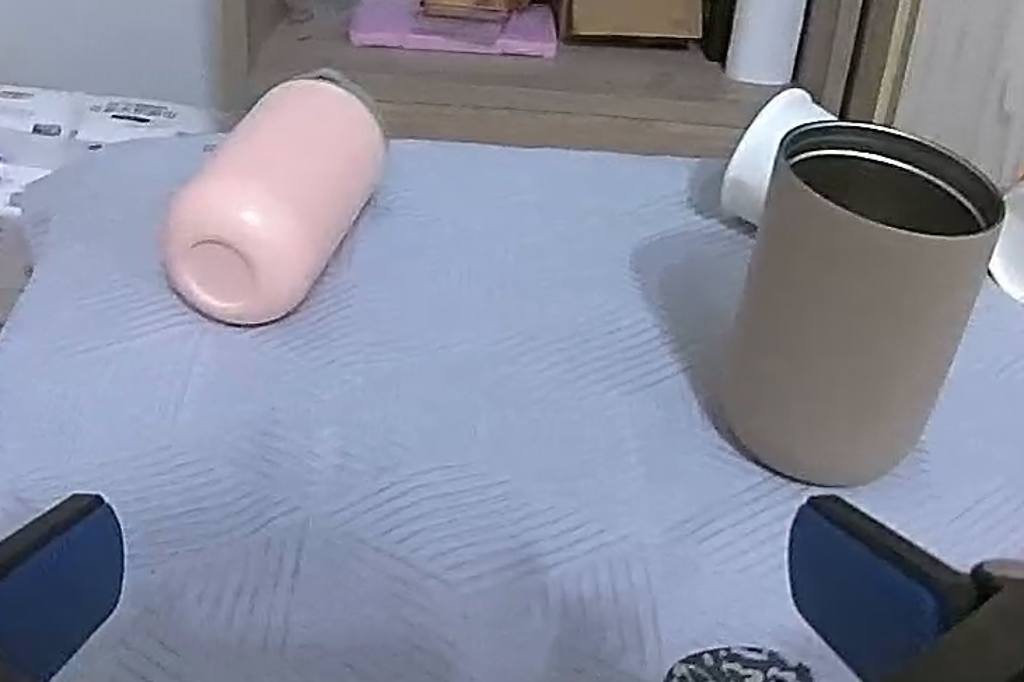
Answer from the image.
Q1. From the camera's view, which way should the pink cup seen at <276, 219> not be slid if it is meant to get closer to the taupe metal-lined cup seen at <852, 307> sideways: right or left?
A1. Left.

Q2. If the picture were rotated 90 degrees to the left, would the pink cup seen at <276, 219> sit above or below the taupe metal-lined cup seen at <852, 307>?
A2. Below.

